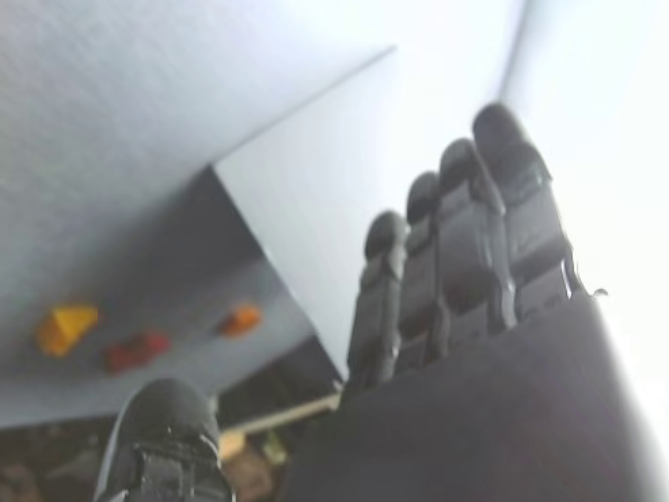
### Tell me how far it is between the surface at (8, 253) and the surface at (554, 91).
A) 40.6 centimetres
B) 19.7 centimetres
A)

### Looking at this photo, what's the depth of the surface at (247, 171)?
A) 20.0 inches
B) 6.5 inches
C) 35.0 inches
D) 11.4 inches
D)

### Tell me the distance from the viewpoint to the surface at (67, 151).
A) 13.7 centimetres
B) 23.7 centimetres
B)

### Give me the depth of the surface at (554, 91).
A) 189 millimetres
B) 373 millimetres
B)

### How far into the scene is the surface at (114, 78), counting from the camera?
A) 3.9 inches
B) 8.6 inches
B)

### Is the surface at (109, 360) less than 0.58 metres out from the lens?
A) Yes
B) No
A)

